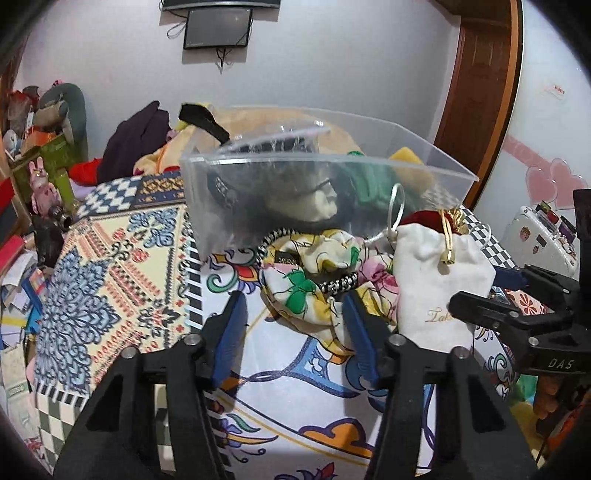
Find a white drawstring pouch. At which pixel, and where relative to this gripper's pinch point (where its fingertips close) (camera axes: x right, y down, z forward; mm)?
(435, 280), offset (95, -6, 1)

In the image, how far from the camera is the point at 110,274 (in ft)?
0.416

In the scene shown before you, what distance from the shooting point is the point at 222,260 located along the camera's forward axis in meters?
0.155

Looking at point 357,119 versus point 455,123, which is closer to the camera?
point 357,119

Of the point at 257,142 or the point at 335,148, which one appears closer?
the point at 257,142

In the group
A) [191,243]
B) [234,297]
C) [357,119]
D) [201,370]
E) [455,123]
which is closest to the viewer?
[201,370]

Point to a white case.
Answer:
[542, 240]

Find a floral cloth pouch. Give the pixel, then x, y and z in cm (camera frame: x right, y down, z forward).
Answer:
(306, 280), at (0.6, 2.4, 12.6)

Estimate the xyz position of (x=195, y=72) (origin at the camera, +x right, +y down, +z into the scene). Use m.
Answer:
(-0.635, -1.047, 1.048)

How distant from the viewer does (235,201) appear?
12.9 centimetres

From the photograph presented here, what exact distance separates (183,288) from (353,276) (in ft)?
0.358

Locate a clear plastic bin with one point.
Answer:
(258, 173)

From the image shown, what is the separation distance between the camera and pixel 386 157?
1.009 ft

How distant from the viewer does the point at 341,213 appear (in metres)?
0.160

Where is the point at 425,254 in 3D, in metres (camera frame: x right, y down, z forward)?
(0.090, 0.011, 0.139)

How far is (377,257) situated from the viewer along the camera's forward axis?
5.55 inches

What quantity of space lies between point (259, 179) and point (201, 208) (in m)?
0.039

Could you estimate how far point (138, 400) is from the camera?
0.145 feet

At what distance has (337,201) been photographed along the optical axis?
0.150 metres

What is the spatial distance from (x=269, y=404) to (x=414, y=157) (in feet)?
0.717

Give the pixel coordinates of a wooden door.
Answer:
(480, 93)
